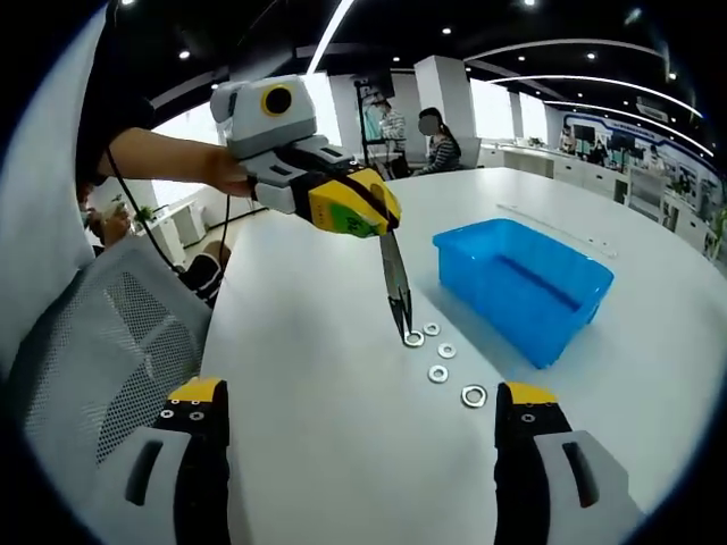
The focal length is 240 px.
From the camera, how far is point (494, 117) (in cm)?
397.6

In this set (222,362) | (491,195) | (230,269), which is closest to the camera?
(222,362)

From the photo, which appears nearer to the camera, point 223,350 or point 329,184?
point 329,184

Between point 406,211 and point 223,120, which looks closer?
point 223,120

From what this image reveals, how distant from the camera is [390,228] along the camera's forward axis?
129mm

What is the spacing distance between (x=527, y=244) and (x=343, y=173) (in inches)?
8.93

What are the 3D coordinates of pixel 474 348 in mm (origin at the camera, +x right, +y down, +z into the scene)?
(89, 57, 174)

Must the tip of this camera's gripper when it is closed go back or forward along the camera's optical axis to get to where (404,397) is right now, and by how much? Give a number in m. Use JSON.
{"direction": "forward", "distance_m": 0.025}

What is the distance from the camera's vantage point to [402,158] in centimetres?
236.4

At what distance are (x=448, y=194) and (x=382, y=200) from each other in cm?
51.5

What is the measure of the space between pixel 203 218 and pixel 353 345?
486.7 cm

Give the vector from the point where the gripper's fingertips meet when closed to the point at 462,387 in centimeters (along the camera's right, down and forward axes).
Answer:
(6.6, 1.6, 2.2)

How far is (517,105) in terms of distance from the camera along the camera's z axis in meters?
3.952

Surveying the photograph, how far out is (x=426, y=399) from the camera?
146mm

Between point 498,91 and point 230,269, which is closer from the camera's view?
point 230,269

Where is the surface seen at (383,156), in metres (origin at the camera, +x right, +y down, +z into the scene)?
(0.178, -1.153, 2.073)

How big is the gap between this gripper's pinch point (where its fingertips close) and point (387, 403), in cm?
3.6

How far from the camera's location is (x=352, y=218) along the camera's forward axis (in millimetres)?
129

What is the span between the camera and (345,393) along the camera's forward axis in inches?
6.32

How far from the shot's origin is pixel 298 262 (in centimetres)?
35.5

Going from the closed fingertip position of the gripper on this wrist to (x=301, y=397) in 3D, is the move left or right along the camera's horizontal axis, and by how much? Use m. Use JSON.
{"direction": "left", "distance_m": 0.051}

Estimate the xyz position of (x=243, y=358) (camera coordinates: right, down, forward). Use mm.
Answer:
(-116, 78, 201)

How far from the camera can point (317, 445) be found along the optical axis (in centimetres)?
12.6

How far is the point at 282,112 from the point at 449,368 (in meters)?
0.238

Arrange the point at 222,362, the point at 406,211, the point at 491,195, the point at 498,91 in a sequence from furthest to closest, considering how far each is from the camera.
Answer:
1. the point at 498,91
2. the point at 491,195
3. the point at 406,211
4. the point at 222,362

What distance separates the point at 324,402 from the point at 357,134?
15.418 feet

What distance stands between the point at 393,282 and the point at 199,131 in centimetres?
498.1
